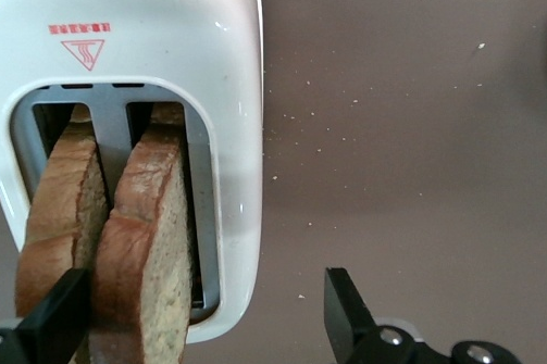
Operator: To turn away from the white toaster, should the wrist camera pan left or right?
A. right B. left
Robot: A.
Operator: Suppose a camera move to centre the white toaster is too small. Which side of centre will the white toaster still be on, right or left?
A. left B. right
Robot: A.
